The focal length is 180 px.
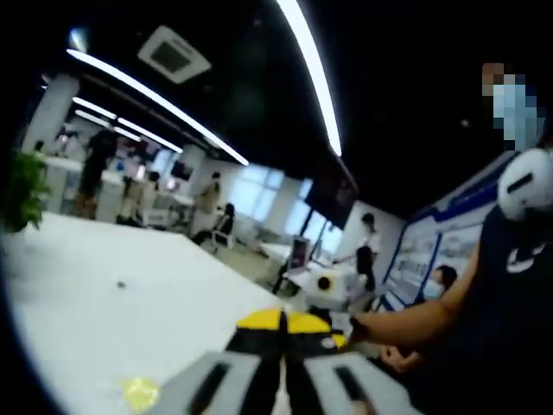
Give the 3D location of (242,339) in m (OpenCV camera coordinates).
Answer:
(-0.021, 0.056, 0.074)

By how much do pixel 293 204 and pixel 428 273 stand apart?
358.3 cm

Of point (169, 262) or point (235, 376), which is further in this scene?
point (169, 262)

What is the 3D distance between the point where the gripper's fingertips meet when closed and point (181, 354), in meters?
0.397

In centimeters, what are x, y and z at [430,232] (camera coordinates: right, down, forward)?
(226.3, 11.9, 213.0)

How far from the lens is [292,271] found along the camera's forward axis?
107.2 cm

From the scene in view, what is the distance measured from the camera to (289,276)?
100.1cm

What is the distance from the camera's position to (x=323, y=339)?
7.1 cm

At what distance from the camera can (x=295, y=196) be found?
4737mm

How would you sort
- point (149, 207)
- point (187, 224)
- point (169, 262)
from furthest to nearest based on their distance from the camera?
point (187, 224) > point (149, 207) > point (169, 262)

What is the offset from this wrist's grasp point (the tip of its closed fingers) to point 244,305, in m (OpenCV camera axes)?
(-0.166, 0.287, 0.562)

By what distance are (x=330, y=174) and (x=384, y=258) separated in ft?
11.724

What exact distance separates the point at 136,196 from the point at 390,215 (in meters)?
5.206

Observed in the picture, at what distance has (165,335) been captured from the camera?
32.3cm

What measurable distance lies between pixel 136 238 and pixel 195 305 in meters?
0.566

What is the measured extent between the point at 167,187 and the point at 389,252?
4.975m

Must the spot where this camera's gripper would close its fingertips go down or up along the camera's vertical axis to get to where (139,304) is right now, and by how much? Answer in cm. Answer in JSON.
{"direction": "down", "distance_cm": 18.5}

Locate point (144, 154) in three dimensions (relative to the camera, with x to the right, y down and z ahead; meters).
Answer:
(-2.445, -1.225, 2.277)

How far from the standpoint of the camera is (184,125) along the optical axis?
4.068 metres

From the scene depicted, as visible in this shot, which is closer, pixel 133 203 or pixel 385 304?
pixel 133 203

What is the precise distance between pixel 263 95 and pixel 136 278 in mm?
2985

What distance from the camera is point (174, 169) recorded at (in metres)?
2.875

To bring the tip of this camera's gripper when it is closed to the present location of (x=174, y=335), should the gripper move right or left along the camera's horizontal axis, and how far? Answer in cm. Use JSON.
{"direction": "left", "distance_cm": 28.8}

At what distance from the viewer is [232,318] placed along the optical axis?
1.845 feet

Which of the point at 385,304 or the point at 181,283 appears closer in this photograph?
the point at 181,283

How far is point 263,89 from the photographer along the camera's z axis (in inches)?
87.44

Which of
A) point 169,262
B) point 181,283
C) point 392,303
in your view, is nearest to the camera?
point 181,283
